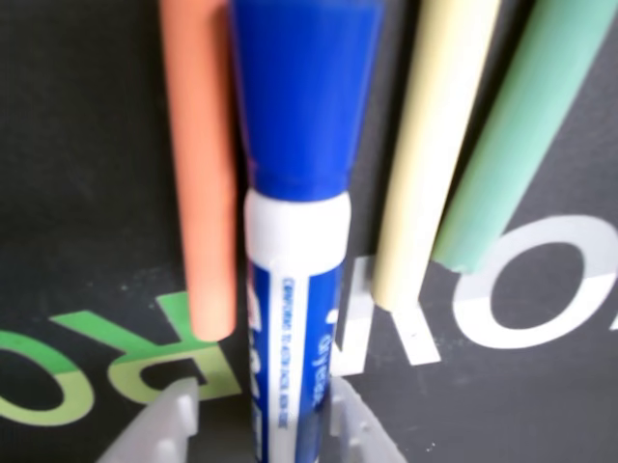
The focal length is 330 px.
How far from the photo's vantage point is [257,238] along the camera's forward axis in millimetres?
50

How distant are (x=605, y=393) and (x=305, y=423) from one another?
10.0 cm

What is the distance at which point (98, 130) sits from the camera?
0.06 meters

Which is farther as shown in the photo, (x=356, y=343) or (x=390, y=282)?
(x=356, y=343)

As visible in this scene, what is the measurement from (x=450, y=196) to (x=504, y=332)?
0.153 feet

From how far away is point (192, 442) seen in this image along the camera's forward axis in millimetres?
107

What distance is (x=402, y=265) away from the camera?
0.06 meters

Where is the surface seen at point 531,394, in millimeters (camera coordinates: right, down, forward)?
(69, 48, 103)

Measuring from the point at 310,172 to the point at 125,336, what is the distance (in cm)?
6.7

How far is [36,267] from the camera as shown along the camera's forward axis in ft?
0.23

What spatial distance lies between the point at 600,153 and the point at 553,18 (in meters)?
0.03

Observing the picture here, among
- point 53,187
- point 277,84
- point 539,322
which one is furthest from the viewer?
point 539,322

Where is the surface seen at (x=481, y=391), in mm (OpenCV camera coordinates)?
(52, 46, 100)

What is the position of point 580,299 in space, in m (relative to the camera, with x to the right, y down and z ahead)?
(0.067, 0.015, 0.081)

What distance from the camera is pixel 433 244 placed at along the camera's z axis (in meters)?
0.07

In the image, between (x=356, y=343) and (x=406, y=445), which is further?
(x=406, y=445)

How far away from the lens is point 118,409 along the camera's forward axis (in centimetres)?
9.7

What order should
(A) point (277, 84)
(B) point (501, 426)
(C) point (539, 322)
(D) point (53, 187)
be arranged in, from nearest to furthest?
(A) point (277, 84)
(D) point (53, 187)
(C) point (539, 322)
(B) point (501, 426)

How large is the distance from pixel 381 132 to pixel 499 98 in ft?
0.06

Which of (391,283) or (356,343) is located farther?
(356,343)

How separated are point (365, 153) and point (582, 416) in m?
0.12

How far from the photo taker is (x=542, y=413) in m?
0.11

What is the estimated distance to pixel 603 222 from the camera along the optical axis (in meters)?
0.07
